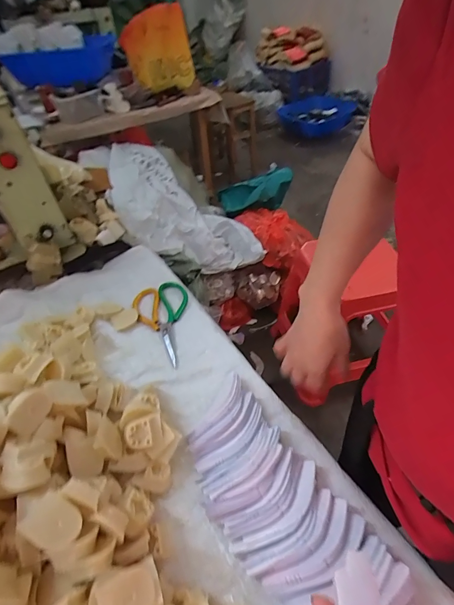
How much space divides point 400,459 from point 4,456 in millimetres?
381

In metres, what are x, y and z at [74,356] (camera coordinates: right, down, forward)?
(-0.240, 0.086, 0.553)

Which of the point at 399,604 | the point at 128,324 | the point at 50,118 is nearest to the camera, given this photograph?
the point at 399,604

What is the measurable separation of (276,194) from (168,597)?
5.229 feet

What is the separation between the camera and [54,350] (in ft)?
1.749

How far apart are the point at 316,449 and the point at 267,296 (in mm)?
1057

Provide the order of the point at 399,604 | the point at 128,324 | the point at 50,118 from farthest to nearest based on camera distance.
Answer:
the point at 50,118, the point at 128,324, the point at 399,604

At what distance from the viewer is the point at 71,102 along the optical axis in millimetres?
1423

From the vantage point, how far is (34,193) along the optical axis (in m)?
0.676

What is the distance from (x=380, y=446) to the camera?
0.373 meters

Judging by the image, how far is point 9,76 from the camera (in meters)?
1.942

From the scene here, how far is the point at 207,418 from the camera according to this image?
478 millimetres

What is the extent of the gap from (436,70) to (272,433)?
0.407 metres

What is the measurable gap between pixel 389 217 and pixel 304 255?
0.798 meters

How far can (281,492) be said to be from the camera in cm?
39.6

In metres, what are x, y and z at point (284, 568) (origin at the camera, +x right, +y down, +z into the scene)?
(0.058, 0.268, 0.353)

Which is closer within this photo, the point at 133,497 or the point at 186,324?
the point at 133,497

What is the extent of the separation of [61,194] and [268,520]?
77.2cm

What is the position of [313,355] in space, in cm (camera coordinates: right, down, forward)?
(10.2, 6.3, 41.5)

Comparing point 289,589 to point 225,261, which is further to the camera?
point 225,261

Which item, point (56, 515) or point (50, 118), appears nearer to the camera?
point (56, 515)

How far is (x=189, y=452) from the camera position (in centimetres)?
46.0

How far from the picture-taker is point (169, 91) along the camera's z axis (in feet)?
5.450
